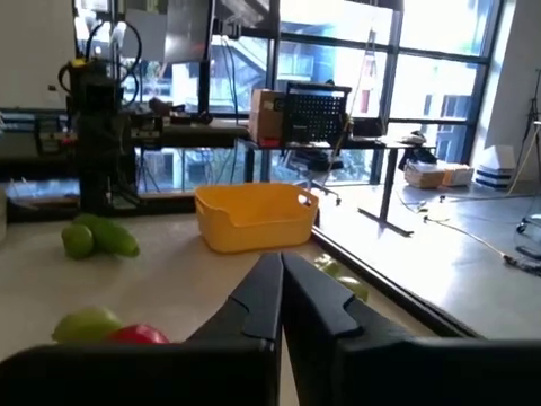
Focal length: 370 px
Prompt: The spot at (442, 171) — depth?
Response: 4.94 m.

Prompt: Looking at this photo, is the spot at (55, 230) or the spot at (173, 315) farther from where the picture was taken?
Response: The spot at (55, 230).

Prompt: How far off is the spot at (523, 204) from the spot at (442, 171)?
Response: 0.97 m.

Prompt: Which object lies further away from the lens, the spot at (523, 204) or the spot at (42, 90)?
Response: The spot at (523, 204).

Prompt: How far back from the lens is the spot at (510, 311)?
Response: 2.14 m.

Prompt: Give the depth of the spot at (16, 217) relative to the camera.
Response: 0.64 m.

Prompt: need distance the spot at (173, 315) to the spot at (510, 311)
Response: 2.32 m.

